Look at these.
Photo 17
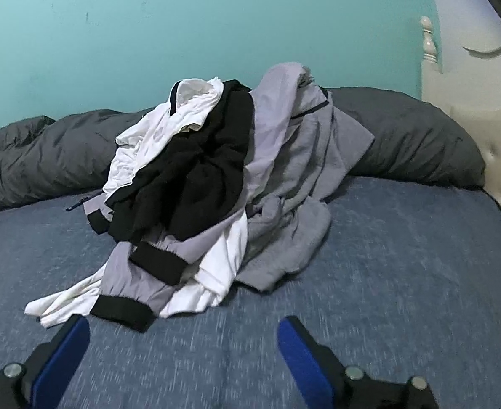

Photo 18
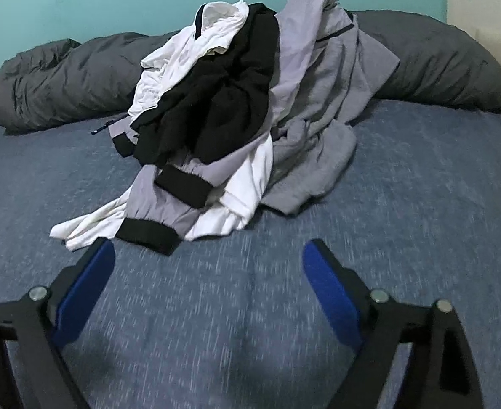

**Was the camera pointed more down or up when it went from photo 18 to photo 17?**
Up

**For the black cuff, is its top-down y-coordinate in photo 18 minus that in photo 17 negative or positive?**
Negative

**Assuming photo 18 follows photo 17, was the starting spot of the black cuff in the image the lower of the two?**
Yes

